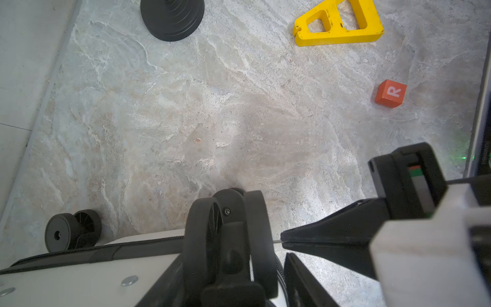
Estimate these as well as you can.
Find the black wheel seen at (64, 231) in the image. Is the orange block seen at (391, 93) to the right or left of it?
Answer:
right
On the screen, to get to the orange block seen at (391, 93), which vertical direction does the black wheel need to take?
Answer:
up
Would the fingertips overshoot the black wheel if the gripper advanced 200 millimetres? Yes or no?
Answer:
yes
